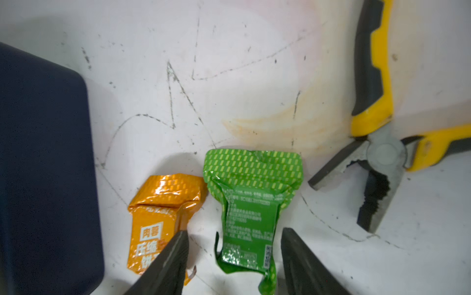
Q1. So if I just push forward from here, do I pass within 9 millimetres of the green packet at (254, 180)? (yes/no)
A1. No.

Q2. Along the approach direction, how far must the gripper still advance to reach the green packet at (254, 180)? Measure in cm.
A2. 3.1

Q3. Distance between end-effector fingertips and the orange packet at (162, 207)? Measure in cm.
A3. 5.8

